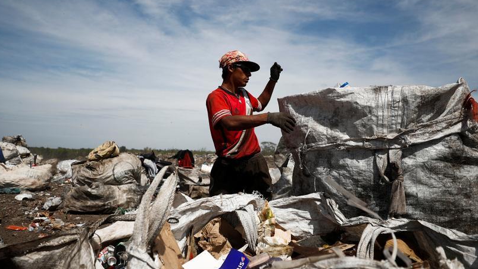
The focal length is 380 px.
1. Find the distance between the cardboard piece at pixel <169, 254> and the camera. Roughly is fine.
1.5 meters.
2. 1 meter — is the dark trousers closer than that to the camera?
No.
3. I want to know how far the dark trousers at pixel <241, 175> is from the cardboard piece at pixel <169, 254>. Roughly is fine.
1.0 meters.
4. Give me the range from the camera to the surface at <328, 106>. Roughly is fine.
1.9 meters.
5. Find the distance between the surface at <448, 203> and the camera. Roughly is fine.
1.8 meters.
6. Distance, the surface at <462, 171> to the surface at <328, 106>? Roughly is fine.
0.7 meters.
7. Give the depth of the surface at <462, 171> relative to the camera. Roughly is fine.
1.7 meters.
